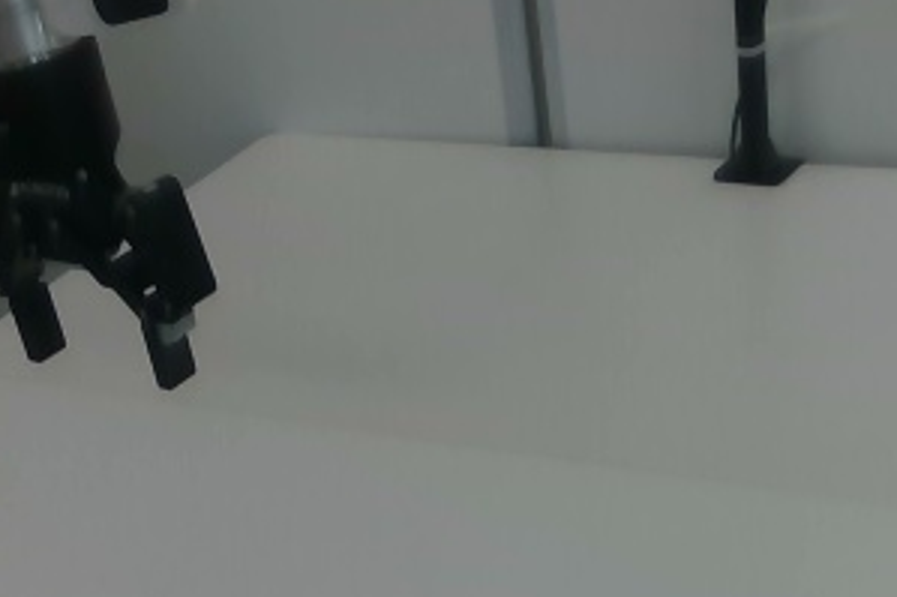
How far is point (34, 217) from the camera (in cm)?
86.6
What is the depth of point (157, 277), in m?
0.839
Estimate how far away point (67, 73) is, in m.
0.809
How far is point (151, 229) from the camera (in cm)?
82.5
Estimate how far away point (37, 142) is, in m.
0.814
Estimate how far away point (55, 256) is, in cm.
87.4
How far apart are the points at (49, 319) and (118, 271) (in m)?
0.098
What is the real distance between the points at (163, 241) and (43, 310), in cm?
12.7
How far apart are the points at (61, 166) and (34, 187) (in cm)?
3.8
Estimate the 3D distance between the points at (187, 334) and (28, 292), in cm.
10.2
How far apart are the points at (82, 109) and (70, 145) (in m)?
0.017
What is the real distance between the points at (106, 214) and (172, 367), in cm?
8.1
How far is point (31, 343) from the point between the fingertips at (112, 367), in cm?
4.7
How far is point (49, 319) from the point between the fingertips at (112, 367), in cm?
4.8
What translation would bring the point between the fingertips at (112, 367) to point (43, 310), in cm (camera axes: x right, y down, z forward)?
-3.8, -3.0, 1.3
